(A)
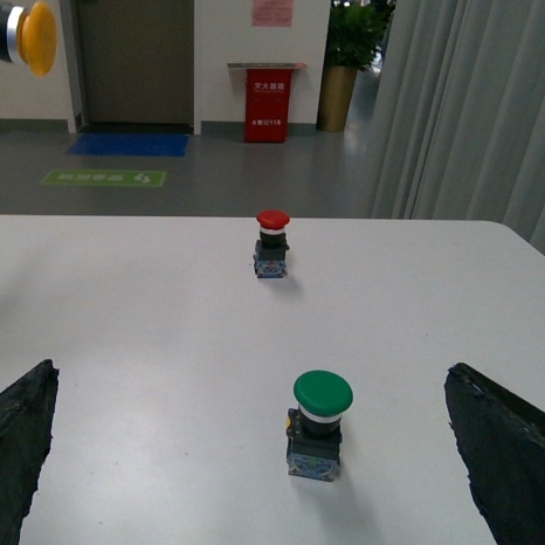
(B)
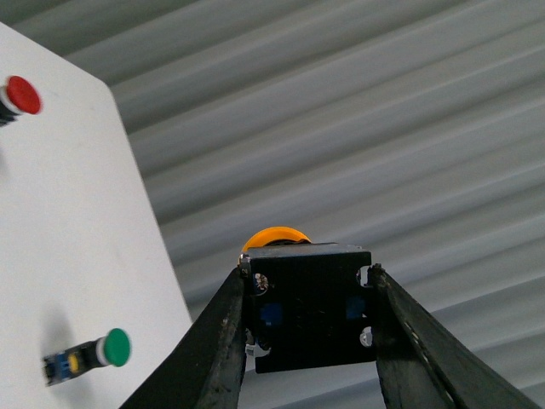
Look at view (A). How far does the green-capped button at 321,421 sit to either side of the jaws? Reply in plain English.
0.065 m right to line up with the green-capped button at 321,421.
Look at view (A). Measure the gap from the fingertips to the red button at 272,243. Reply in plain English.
roughly 0.444 m
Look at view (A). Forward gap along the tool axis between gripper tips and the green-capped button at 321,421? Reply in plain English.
Approx. 0.130 m.
